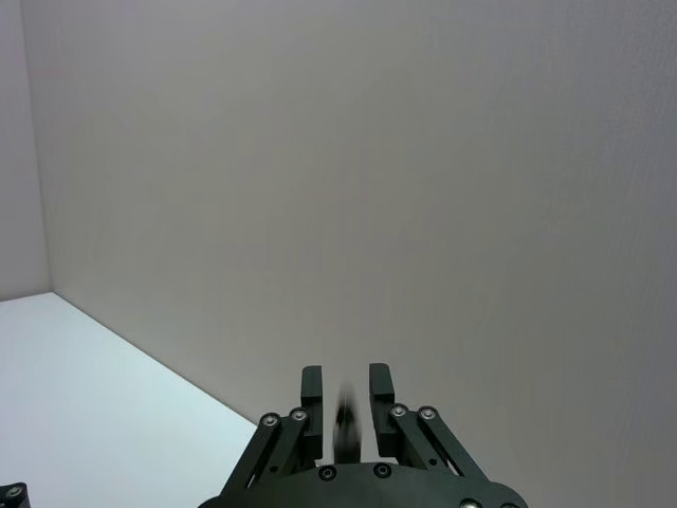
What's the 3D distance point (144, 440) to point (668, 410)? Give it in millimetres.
As the crow flies, point (144, 440) to point (668, 410) is 436 mm.

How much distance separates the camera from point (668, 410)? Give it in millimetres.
Relative to the camera, point (668, 410) sits at a depth of 216 mm.

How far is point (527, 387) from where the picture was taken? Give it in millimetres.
The image puts point (527, 387) at a depth of 262 mm.

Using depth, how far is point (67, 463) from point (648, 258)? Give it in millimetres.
The real-world distance between point (67, 463) and point (648, 258) is approximately 494 mm.

